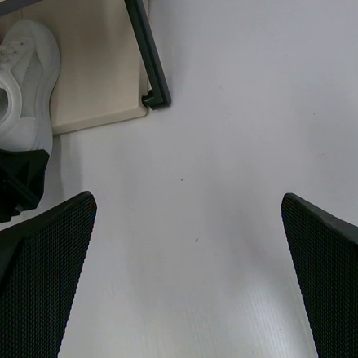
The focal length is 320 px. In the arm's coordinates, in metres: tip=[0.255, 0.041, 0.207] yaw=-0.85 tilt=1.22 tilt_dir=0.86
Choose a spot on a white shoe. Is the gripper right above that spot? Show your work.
White shoe: pixel (15, 81)
Spot straight below the gripper: (257, 237)
Offset right in the image ≈ -0.258 m
Offset up in the image ≈ 0.180 m
Image right, in the arm's axes = (cos(yaw), sin(yaw)) = (cos(-0.85), sin(-0.85)) = (0.660, -0.751)
Image up, in the arm's axes = (-sin(yaw), cos(yaw)) = (0.751, 0.660)
Move = offset right × image right + offset up × image up = -0.258 × (0.660, -0.751) + 0.180 × (0.751, 0.660) = (-0.035, 0.313) m
New position = tip + move = (0.255, 0.041) + (-0.035, 0.313) = (0.220, 0.354) m
Length of the move = √((-0.035)² + 0.313²) = 0.315 m
Lined up (within 0.02 m)? 0.315 ≥ 0.02, so no
